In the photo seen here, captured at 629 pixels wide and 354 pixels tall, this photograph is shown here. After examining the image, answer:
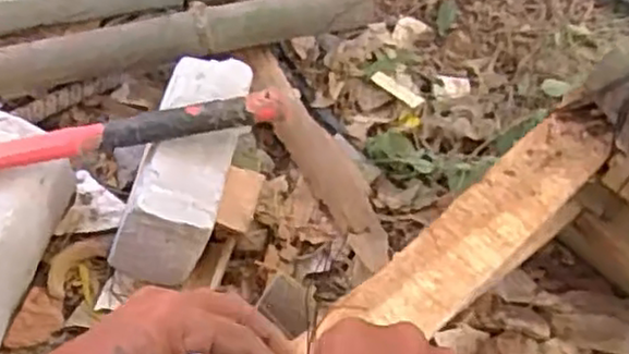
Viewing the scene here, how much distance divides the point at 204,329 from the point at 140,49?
0.389 metres

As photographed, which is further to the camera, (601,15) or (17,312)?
(601,15)

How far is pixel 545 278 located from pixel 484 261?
22.2 cm

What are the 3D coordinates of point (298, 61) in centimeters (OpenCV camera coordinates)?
(-1.8, -12.2, 81.3)

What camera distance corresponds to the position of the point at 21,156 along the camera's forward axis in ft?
1.928

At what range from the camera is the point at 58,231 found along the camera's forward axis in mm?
691

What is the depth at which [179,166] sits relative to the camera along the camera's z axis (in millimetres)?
626

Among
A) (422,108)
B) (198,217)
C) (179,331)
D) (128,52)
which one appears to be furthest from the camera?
(422,108)

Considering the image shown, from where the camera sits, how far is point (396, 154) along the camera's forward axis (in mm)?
762

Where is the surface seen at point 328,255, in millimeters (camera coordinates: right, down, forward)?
(12, 71, 702)

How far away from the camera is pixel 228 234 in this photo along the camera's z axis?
2.272 ft

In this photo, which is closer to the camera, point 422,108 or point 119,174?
point 119,174

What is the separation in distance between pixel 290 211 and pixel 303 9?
197 mm

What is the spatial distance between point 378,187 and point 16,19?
15.73 inches

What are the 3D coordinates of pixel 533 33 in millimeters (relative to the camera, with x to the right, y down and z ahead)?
(235, -155, 850)

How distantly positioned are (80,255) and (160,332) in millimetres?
306

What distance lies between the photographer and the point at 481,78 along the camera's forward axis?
83.5 centimetres

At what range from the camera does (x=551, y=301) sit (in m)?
0.702

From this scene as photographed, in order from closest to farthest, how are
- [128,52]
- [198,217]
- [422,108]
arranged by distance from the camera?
1. [198,217]
2. [128,52]
3. [422,108]

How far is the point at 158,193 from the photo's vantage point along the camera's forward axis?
1.993 feet

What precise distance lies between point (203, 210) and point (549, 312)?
0.321m

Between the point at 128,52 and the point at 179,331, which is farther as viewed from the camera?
the point at 128,52

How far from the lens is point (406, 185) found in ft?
2.508
